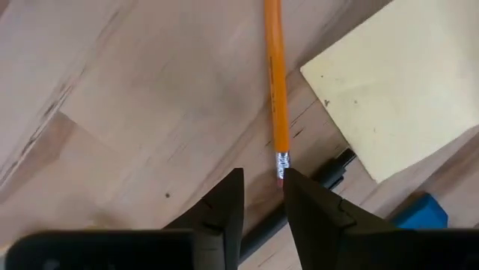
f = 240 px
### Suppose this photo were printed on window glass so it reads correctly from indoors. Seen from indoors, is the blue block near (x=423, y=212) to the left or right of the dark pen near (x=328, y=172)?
right

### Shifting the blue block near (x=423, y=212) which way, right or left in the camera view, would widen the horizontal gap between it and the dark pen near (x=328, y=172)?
right

